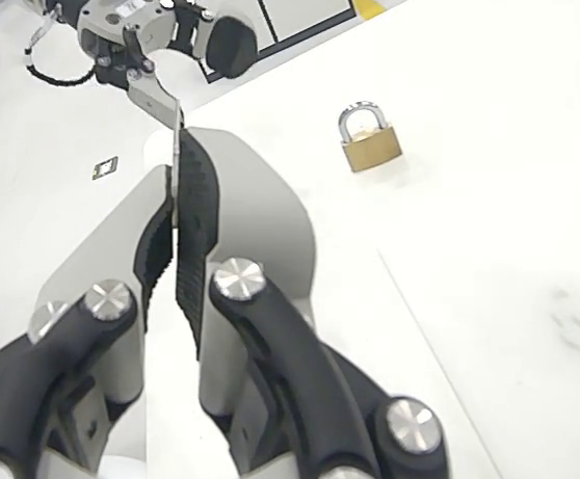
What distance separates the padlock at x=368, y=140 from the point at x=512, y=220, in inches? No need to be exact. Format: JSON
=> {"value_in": 5}
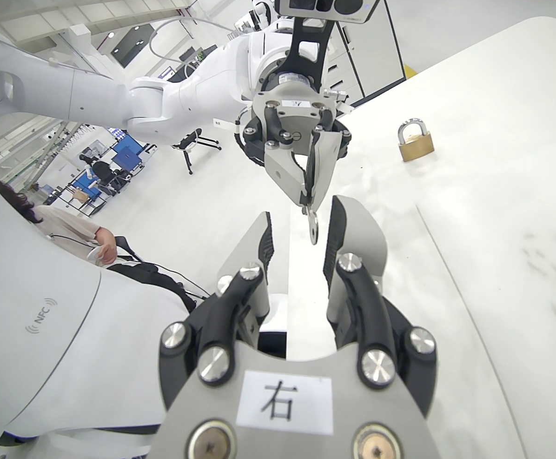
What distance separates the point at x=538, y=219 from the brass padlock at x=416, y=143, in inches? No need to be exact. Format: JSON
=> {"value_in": 7}
